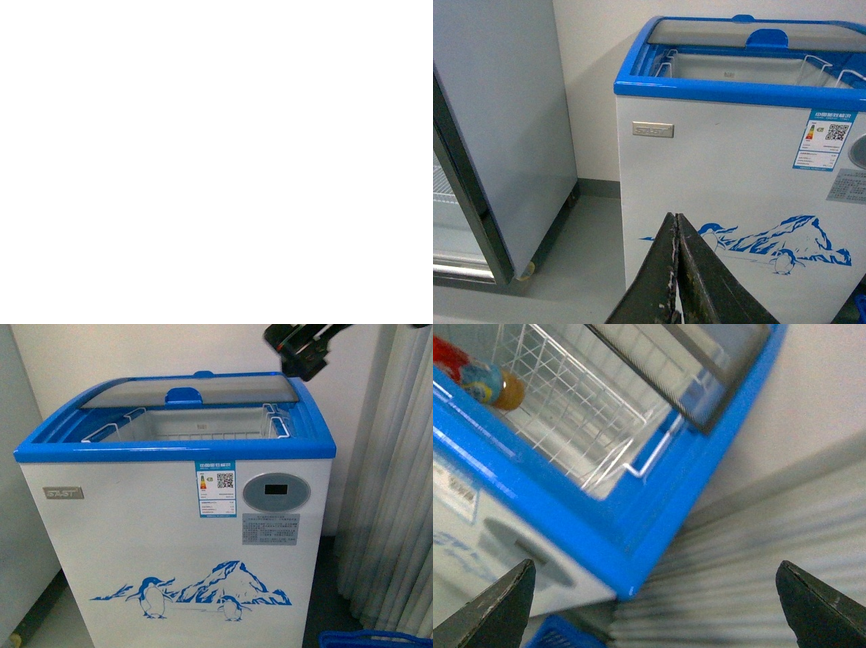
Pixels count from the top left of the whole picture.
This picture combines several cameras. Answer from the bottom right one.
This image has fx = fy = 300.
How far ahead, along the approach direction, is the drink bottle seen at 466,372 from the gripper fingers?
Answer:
~314 mm
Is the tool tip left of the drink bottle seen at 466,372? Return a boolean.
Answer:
false
